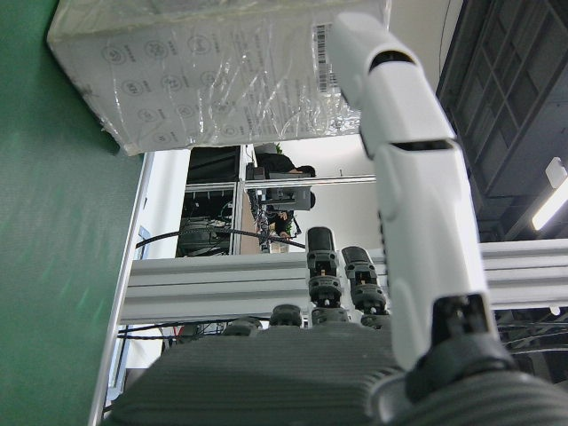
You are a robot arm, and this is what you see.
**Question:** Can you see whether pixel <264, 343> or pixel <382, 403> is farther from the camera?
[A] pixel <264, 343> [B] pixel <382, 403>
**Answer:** [A] pixel <264, 343>

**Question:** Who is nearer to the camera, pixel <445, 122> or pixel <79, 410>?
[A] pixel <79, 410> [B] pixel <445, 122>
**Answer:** [B] pixel <445, 122>

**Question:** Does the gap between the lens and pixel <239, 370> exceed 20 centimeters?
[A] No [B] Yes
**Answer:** [A] No

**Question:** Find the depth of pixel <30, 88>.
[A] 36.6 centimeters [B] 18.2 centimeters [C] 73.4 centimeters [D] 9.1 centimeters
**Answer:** [B] 18.2 centimeters

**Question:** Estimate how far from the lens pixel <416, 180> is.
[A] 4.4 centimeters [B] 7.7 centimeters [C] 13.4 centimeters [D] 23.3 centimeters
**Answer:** [B] 7.7 centimeters

